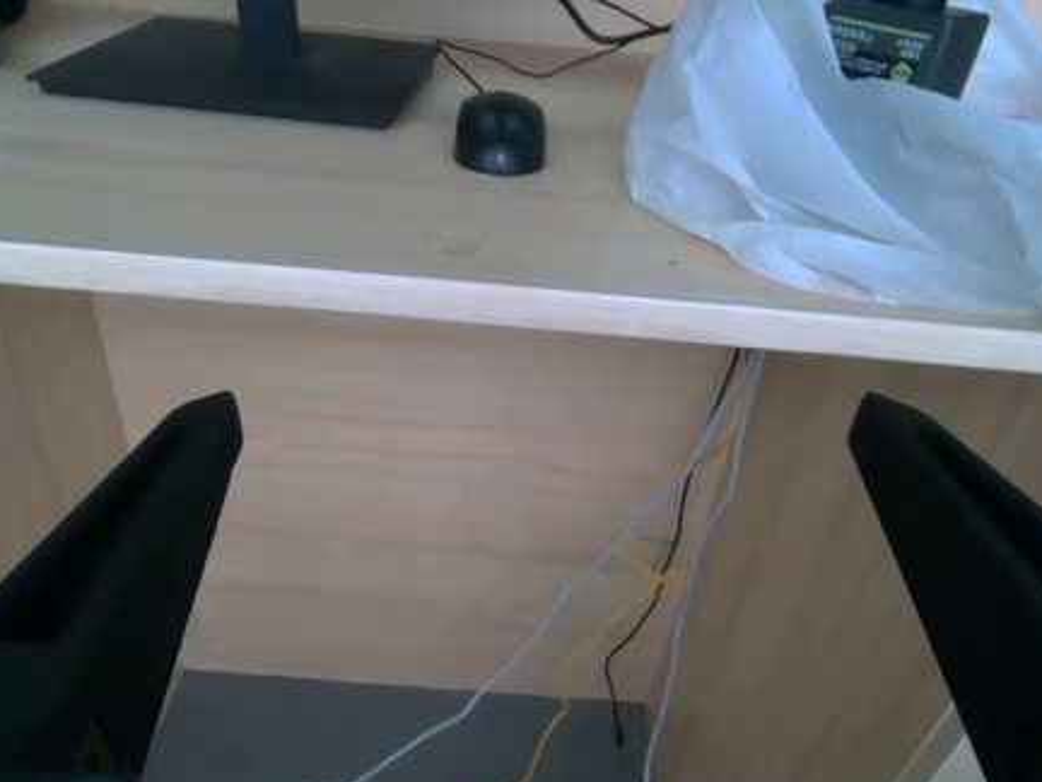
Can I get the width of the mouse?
4.7 cm
